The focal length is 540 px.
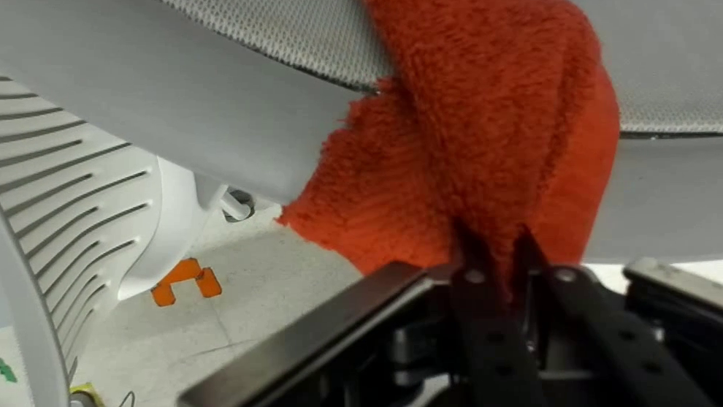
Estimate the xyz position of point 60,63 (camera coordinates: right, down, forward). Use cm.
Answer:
(-9.0, -4.2, 16.8)

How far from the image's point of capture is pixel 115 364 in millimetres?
1314

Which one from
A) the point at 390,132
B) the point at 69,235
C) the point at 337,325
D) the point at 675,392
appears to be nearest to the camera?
the point at 675,392

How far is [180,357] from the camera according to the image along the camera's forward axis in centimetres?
130.2

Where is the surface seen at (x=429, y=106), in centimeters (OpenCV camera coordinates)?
(2.0, -2.9, 15.9)

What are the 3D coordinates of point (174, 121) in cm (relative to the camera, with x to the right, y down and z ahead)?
(-5.8, -2.5, 17.1)

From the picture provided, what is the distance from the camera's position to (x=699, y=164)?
18.8 centimetres

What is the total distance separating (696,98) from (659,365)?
165 millimetres

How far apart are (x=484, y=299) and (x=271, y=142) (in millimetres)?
92

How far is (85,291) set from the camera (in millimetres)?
510

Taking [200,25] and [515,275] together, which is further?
[200,25]

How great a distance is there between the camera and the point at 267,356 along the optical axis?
0.10m

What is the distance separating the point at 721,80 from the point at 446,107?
14.2 cm

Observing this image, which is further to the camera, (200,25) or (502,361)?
(200,25)

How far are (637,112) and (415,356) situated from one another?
143mm

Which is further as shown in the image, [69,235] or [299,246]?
[299,246]

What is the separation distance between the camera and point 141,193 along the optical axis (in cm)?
62.1

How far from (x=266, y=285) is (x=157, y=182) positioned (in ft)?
2.07

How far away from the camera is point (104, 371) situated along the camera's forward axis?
132.0cm

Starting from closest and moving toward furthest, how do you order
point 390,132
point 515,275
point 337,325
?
point 337,325 → point 515,275 → point 390,132

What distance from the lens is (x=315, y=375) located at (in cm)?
9.6

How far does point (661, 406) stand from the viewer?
0.245ft

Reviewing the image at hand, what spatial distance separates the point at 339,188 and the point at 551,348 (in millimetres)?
77
